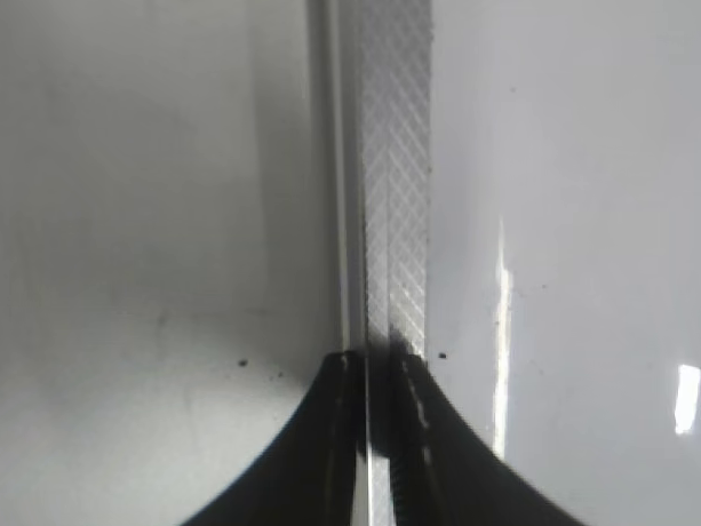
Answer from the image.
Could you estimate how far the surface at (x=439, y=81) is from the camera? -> 11.0 cm
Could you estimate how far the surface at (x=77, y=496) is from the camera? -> 11.4 cm
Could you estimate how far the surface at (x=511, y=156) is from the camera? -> 12.0 cm
